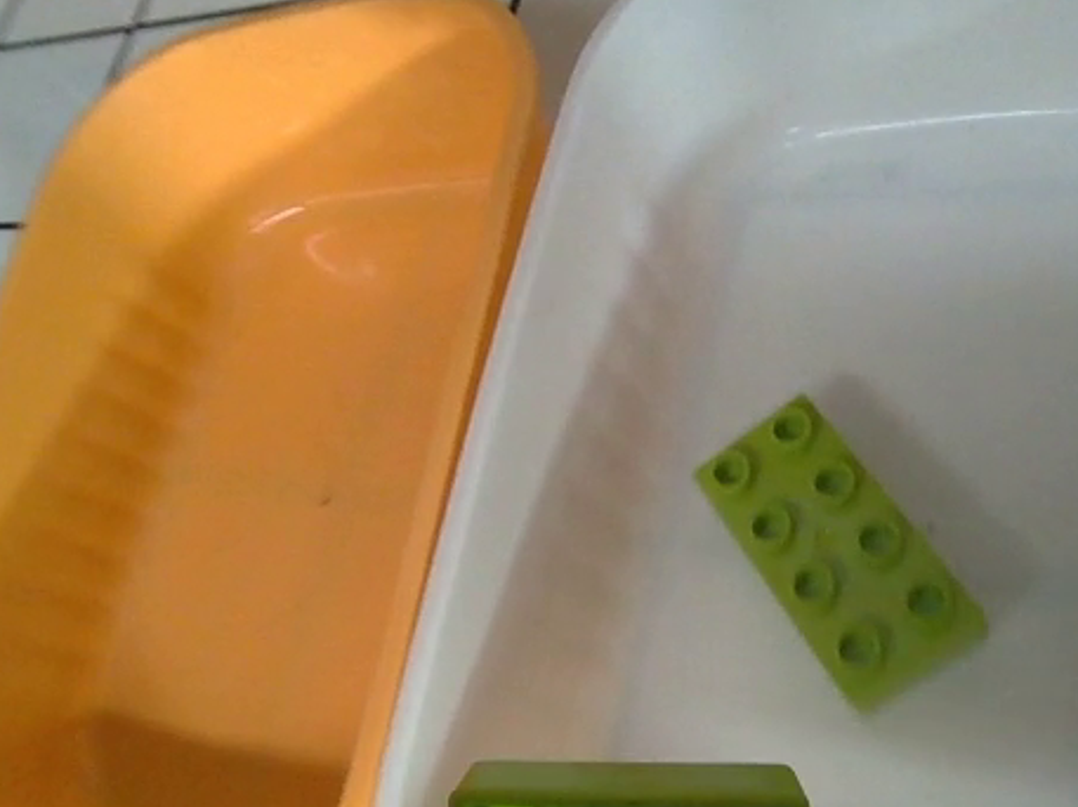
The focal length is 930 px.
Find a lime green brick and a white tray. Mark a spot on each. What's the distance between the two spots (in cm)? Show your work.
Lime green brick: pixel (855, 574), depth ≈ 19.2 cm
White tray: pixel (1034, 220), depth ≈ 22.0 cm
Gap across the image ≈ 9.7 cm
Depth gap = 22.0 − 19.2 = 2.8 cm
Total distance = √(gap across the image² + depth gap²) = √(9.7² + 2.8²) = 10.1 cm
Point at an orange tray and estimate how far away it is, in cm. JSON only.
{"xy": [126, 678], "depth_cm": 28.1}
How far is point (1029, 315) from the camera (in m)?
0.214
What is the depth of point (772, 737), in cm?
20.6
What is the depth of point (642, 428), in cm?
23.1
